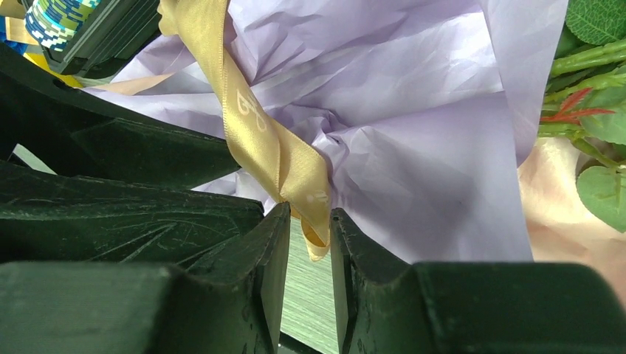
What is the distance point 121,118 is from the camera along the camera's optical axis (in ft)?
0.441

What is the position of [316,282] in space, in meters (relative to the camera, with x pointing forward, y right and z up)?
(0.246, 0.001, -0.081)

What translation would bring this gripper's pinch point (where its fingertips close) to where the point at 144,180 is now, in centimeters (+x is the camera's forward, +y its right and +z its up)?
(0.5, -8.0, 1.6)

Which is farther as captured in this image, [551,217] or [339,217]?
[551,217]

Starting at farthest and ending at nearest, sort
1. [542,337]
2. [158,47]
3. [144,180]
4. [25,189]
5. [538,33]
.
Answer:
1. [158,47]
2. [144,180]
3. [538,33]
4. [25,189]
5. [542,337]

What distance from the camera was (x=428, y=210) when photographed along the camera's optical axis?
0.401ft

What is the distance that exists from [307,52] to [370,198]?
72 mm

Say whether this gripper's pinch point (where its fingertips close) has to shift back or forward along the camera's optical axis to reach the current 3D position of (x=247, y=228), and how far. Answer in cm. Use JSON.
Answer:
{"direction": "back", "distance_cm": 2.2}

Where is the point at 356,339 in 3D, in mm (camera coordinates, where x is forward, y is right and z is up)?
(69, 9, -35)

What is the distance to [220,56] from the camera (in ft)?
0.452

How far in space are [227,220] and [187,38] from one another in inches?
3.55

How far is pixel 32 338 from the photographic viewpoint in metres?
0.030

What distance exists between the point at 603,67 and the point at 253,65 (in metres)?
0.148

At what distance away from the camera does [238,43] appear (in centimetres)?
13.8

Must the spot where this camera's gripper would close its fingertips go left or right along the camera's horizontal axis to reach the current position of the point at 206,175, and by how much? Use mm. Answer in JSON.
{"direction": "left", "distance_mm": 53}

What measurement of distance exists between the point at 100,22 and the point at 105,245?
8.59 inches

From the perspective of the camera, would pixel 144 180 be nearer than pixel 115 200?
No

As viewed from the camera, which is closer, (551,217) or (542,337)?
(542,337)

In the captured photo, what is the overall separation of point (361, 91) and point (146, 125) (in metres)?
0.109

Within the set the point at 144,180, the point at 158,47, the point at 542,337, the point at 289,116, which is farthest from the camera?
the point at 158,47

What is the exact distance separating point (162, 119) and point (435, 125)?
0.652ft

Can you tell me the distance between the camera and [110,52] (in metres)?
0.272

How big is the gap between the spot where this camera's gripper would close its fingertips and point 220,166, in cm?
5.3

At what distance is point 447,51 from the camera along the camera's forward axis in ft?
0.497

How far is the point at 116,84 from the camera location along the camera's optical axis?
9.15 inches

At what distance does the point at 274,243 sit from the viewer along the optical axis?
0.103m

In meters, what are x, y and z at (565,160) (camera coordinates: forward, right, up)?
(0.163, 0.129, 0.009)
